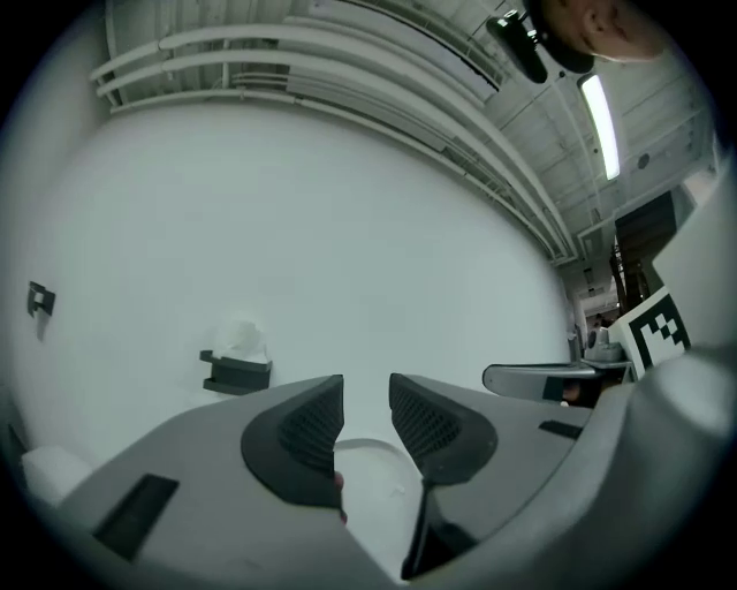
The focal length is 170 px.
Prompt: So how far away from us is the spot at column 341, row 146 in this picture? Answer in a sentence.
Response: It's about 82 cm away.

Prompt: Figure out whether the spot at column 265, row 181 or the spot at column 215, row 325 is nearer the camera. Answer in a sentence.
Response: It's the spot at column 215, row 325.

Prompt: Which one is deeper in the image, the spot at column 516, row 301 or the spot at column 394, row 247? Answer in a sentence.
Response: That would be the spot at column 516, row 301.

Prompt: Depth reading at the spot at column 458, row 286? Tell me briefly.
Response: Roughly 83 cm from the viewpoint.

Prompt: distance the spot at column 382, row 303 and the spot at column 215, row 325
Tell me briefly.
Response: 55 cm or so.

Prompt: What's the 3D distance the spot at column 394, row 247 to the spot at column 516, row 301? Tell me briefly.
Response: Roughly 113 cm in a straight line.

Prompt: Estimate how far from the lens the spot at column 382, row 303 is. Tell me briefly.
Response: Close to 63 cm.

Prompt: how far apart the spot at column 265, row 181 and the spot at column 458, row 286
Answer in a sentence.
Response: I get 102 cm.

